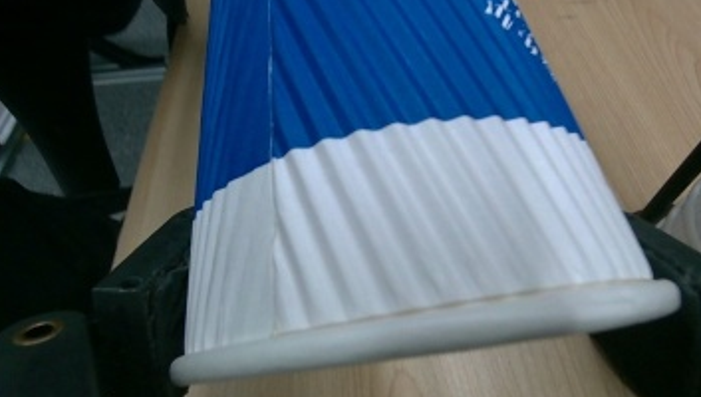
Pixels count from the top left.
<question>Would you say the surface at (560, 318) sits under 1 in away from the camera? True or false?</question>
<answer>False</answer>
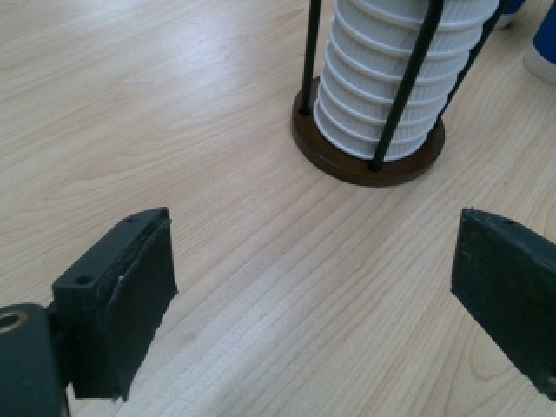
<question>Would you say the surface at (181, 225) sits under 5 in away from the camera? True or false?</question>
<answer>False</answer>
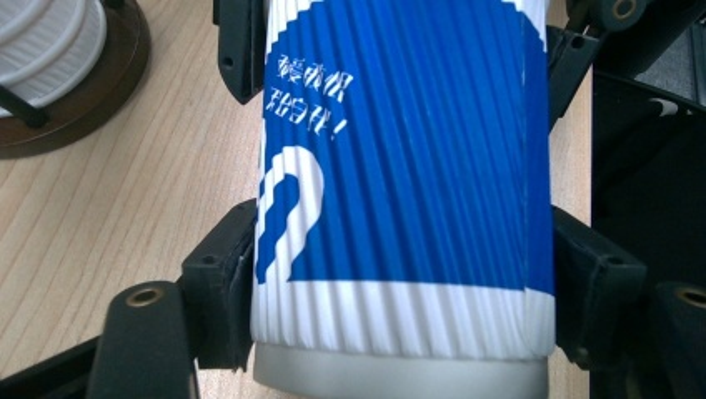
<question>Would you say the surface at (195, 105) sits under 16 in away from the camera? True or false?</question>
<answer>True</answer>
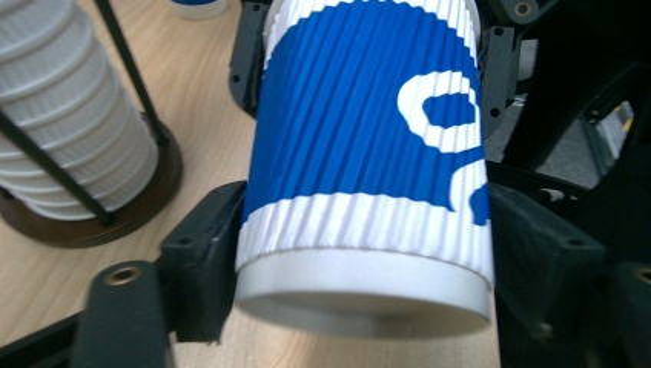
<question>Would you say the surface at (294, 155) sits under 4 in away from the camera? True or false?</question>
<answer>True</answer>
